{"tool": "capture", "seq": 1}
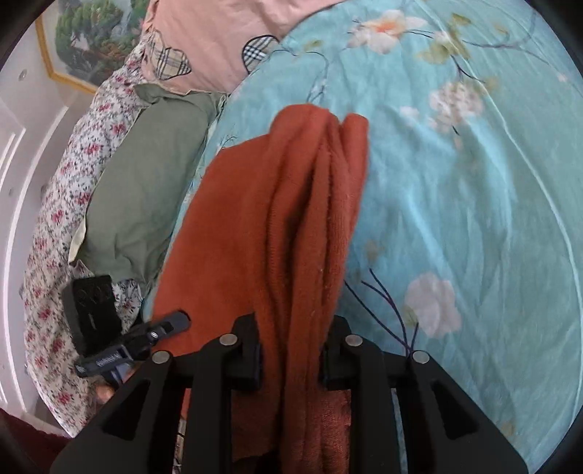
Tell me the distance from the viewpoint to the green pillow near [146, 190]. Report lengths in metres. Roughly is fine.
0.50
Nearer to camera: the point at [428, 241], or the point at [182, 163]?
point at [428, 241]
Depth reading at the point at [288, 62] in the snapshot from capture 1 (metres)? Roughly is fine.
0.30
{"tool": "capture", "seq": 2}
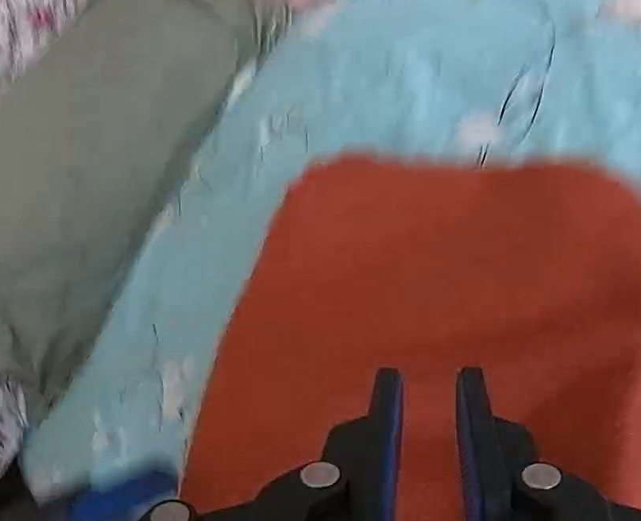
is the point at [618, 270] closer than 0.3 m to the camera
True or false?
True
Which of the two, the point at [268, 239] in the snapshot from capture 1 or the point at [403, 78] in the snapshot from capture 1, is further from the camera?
point at [403, 78] in the snapshot from capture 1
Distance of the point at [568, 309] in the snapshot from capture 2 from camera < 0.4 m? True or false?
True
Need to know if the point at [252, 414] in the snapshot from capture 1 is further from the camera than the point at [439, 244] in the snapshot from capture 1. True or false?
False
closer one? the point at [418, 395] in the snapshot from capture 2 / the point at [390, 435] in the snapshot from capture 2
point at [390, 435] in the snapshot from capture 2
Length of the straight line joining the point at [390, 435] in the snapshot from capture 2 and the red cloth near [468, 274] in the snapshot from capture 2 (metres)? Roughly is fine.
0.12
